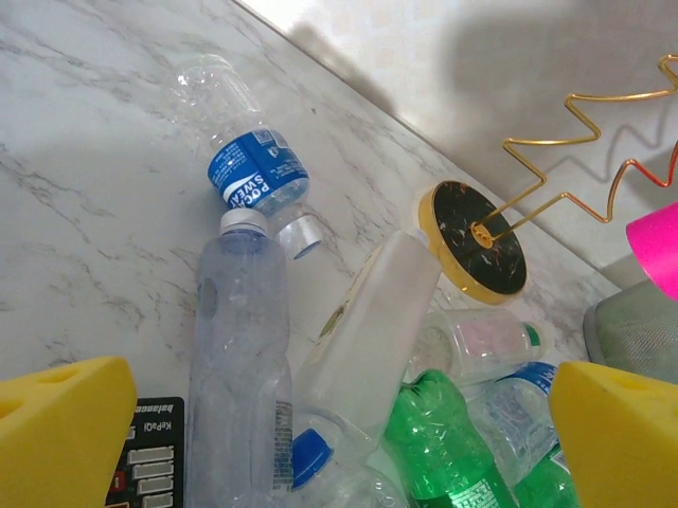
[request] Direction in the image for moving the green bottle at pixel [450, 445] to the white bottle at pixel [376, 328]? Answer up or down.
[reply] up
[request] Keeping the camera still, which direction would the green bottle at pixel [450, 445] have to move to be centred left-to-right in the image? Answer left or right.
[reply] left
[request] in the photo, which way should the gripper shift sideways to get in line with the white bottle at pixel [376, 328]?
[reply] right
